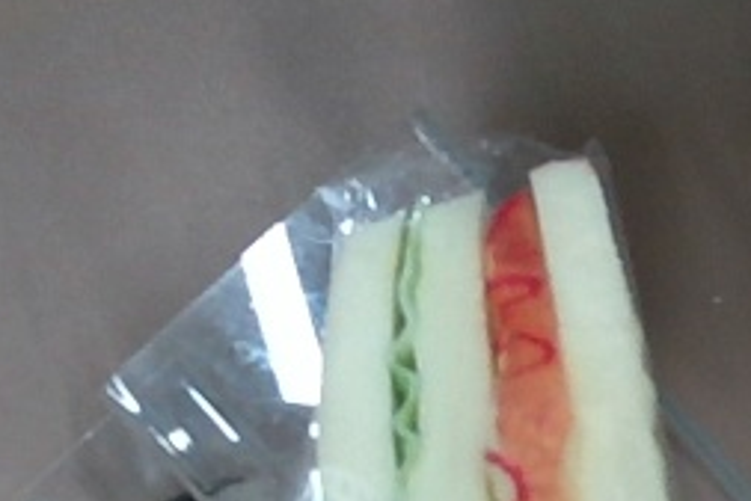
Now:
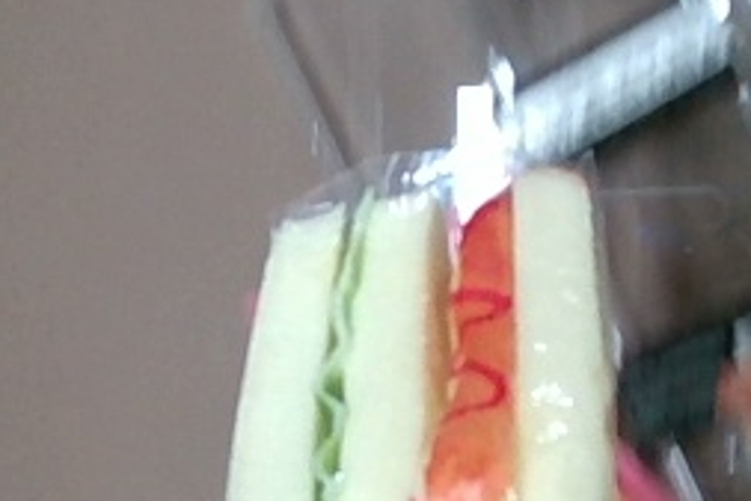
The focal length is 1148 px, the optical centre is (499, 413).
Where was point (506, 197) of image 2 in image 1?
moved
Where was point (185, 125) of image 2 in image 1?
out of view
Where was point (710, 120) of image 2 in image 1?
out of view
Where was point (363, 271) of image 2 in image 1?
moved
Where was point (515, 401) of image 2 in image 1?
moved
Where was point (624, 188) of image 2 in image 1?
out of view
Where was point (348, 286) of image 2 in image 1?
moved
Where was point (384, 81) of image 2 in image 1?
out of view
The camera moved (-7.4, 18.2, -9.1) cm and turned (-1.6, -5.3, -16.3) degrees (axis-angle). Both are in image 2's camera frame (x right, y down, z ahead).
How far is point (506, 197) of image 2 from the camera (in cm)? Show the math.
Match in image 1: it moved, so can't triangulate
Estimated depth: about 16.6 cm
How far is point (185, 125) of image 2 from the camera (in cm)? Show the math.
Match in image 1: out of view, so can't triangulate
Estimated depth: about 50.4 cm
